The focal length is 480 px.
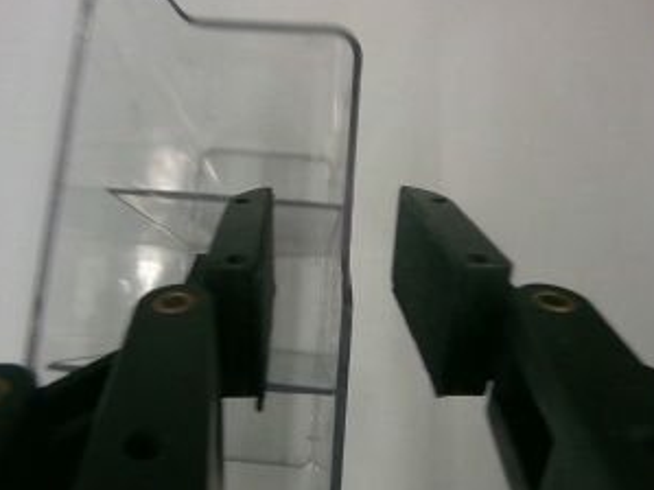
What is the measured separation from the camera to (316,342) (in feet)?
0.62

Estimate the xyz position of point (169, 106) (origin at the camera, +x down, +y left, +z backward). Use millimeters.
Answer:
(-61, 69, -205)

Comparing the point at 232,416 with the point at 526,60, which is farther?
the point at 526,60

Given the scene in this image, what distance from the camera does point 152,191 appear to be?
0.653ft

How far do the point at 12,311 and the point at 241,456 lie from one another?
11.3cm

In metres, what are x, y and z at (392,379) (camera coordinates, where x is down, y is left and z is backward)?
(0.053, -0.026, -0.189)

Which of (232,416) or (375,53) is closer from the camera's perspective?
(232,416)

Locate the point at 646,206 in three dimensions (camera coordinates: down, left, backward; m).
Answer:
(-0.016, -0.130, -0.200)

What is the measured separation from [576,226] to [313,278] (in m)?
0.11

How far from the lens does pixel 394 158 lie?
0.20 metres

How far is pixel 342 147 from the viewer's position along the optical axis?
20.2 cm

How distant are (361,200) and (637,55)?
133 mm

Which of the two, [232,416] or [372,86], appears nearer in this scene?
[232,416]

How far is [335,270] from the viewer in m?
0.20

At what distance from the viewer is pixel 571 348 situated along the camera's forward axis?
0.214 feet

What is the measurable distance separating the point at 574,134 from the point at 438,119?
5.7cm

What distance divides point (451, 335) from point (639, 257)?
15.9 cm

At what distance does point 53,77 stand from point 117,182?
2.30 inches

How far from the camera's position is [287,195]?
0.20m

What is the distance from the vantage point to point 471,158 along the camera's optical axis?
0.20 meters

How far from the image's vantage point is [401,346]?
0.19 metres
